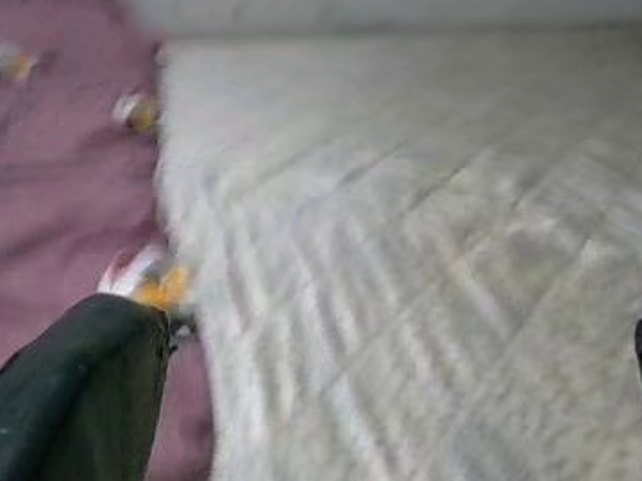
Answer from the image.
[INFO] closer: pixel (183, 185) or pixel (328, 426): pixel (328, 426)
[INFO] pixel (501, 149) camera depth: 95.3 cm
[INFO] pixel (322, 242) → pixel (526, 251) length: 20.1 cm
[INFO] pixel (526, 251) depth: 70.5 cm
